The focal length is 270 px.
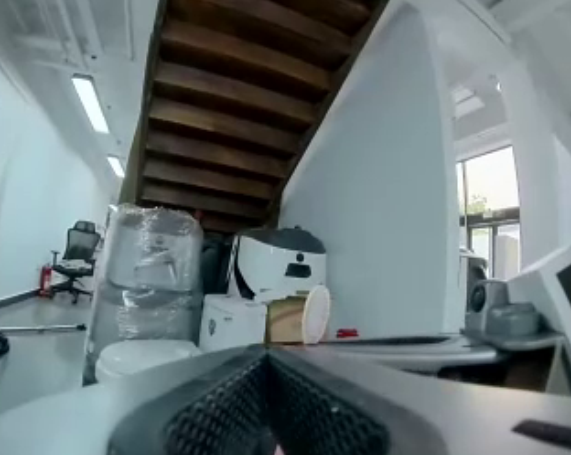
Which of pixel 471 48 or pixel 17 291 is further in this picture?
pixel 17 291

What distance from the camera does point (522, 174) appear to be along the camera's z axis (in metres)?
1.471

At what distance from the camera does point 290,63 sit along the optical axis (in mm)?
1625

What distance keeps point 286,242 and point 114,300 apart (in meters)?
0.969

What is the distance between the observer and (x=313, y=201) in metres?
2.162

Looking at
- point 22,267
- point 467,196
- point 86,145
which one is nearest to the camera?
point 22,267

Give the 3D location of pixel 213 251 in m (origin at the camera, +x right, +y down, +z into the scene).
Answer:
(-0.554, 0.188, 2.076)

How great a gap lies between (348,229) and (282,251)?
468 millimetres

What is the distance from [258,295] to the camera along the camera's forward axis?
1.299 meters

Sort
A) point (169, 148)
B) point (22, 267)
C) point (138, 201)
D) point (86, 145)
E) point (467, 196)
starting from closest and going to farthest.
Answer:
point (169, 148)
point (138, 201)
point (22, 267)
point (86, 145)
point (467, 196)

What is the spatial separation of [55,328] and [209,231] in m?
1.783

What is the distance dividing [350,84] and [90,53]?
7.220 ft

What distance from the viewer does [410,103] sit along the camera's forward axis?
1.333m

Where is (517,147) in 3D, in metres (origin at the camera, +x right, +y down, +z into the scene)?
(1.546, -0.502, 1.503)

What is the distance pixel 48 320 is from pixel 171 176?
2.055 m

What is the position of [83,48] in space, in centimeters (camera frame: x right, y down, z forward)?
(-163.8, -144.8, 163.8)

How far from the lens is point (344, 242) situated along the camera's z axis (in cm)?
172.7

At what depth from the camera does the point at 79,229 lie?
369.8 centimetres

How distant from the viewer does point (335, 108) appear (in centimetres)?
204.5

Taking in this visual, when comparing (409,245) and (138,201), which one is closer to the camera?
(409,245)

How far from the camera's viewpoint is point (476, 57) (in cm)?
152.1

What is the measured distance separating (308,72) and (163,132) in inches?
45.72

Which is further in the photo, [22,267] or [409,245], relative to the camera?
[22,267]
